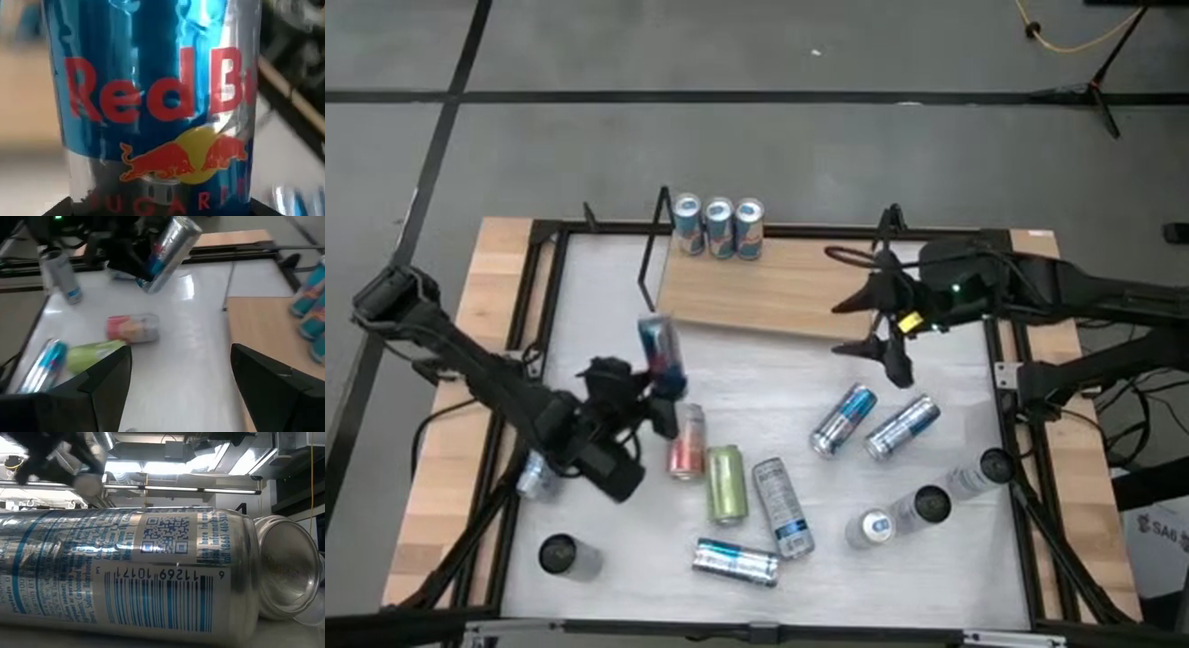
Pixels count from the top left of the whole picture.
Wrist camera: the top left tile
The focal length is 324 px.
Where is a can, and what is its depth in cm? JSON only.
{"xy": [156, 141], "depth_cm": 6.7}
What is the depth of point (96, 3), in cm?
6.0
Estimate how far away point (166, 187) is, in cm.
7.0
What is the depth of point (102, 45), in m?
0.063
